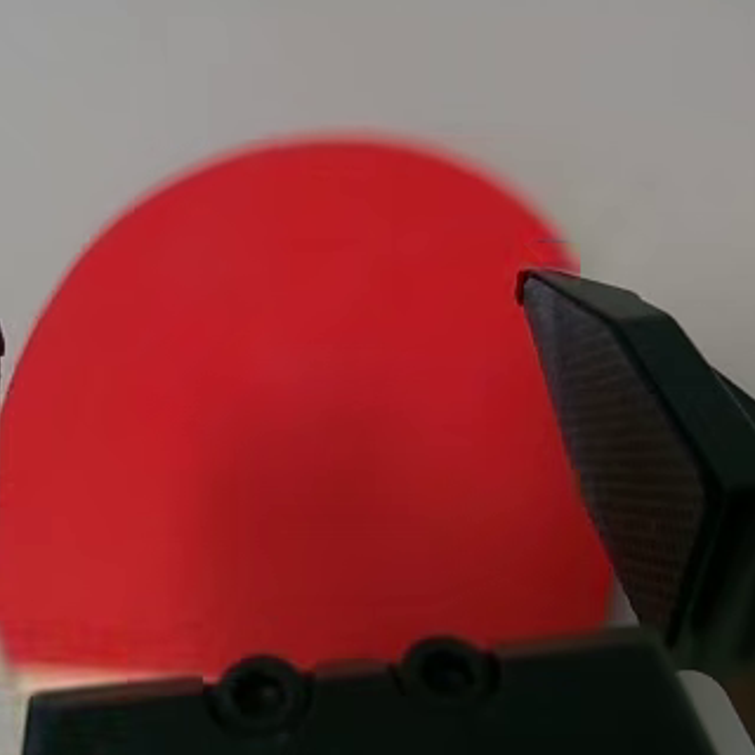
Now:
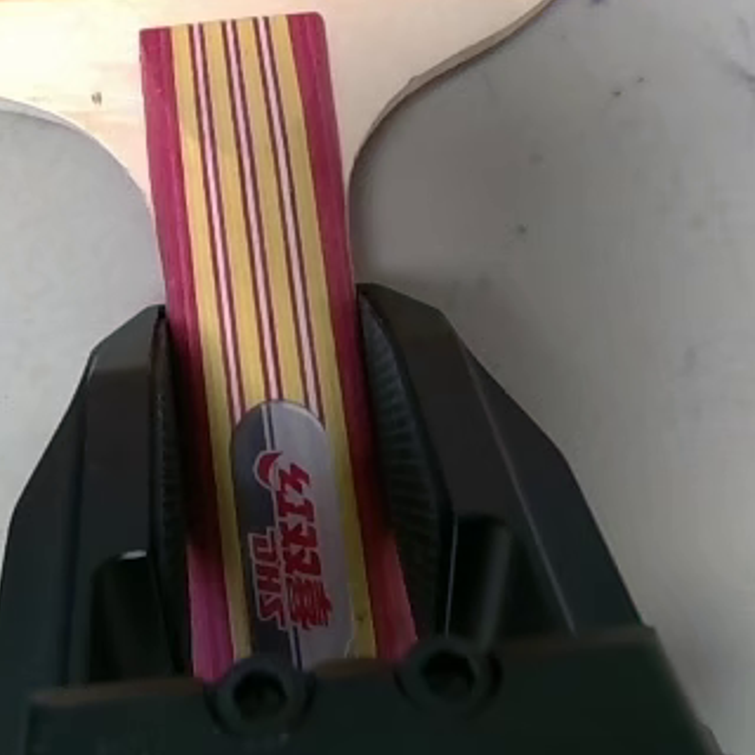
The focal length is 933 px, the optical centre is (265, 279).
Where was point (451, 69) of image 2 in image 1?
hidden
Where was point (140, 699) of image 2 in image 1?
on the gripper
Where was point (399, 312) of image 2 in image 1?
on the gripper
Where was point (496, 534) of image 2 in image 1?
on the gripper
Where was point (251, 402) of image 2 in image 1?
out of view
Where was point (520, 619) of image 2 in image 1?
on the gripper
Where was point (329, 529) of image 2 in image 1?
out of view
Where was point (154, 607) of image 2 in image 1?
on the gripper
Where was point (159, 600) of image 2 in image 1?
on the gripper
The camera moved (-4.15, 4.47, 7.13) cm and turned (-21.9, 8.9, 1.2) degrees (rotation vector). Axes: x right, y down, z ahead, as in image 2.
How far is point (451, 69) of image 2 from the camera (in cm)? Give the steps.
In image 1: hidden, so can't triangulate
Depth ≈ 15.2 cm
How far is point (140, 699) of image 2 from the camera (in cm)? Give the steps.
In image 1: it moves with the camera, so can't triangulate
Depth ≈ 6.4 cm
